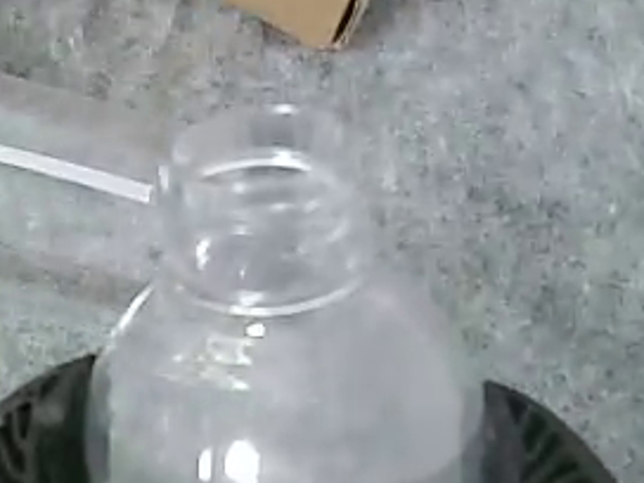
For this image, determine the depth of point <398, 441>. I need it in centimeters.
approx. 12.1 centimeters
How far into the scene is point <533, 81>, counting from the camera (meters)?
approx. 0.244 meters
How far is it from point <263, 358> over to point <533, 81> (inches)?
approx. 5.6 inches
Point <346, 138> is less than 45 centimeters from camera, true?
yes
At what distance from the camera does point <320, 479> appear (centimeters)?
approx. 11.9 centimeters
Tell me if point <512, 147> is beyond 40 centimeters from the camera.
no
